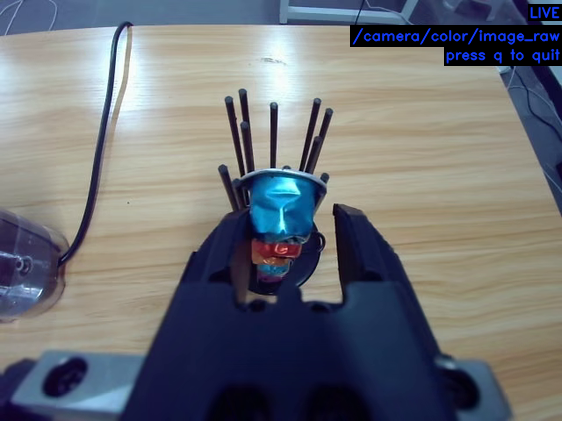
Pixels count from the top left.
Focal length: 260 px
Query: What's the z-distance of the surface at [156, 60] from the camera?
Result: 36.7 cm
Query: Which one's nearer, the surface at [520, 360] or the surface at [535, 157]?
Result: the surface at [520, 360]
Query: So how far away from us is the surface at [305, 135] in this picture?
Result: 34.8 cm
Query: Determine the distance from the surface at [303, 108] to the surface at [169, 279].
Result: 27.8 cm
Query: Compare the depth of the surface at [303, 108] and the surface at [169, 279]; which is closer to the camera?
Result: the surface at [169, 279]
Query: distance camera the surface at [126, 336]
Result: 25.7 cm
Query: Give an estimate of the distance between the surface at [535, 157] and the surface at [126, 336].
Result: 57.5 cm
